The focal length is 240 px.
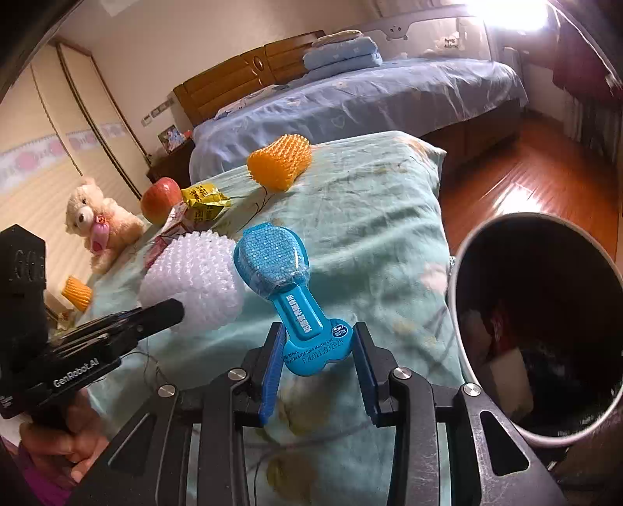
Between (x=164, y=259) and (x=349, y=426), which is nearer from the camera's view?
(x=349, y=426)

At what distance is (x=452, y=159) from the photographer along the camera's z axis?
807 mm

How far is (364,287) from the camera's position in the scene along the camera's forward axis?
0.153m

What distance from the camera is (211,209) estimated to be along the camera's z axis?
0.293 metres

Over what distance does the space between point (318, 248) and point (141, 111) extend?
8.773 feet

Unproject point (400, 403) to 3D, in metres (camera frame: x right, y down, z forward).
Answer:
(0.028, 0.045, 0.067)

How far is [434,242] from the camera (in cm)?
16.3

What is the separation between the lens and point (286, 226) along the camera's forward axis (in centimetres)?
22.9

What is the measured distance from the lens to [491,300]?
0.755ft

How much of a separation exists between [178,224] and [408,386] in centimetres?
31.9

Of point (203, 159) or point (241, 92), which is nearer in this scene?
point (203, 159)

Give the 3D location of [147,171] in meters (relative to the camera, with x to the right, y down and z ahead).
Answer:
(-1.576, -0.896, 1.705)

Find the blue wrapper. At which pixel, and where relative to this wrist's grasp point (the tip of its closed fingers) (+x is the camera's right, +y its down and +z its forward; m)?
(284,288), offset (-0.018, -0.025, -0.001)

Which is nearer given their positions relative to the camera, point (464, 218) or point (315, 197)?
point (315, 197)

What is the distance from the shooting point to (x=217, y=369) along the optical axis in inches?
5.86

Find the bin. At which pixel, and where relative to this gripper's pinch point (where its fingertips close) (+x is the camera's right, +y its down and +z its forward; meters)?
[460,280], offset (0.105, -0.027, 0.026)

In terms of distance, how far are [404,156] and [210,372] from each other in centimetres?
28.6

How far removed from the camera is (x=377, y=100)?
0.531m

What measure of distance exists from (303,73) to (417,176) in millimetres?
2655
